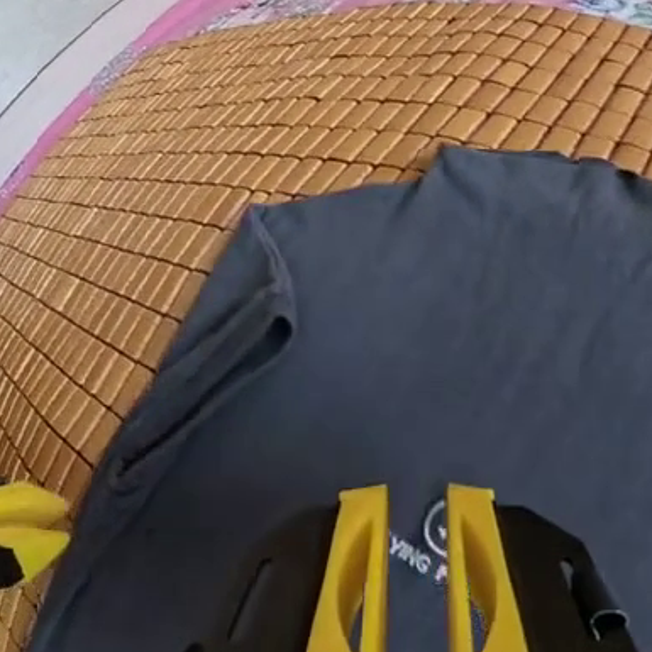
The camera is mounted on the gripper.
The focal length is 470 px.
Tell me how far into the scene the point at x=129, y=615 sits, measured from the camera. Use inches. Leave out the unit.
9.8
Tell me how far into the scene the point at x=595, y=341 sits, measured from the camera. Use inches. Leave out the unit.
8.7
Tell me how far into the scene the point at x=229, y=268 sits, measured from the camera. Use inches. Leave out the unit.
14.1
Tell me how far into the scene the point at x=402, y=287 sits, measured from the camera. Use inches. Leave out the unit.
11.2
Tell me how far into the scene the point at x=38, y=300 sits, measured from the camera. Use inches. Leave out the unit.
20.6
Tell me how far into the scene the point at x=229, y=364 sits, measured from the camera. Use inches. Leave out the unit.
12.0
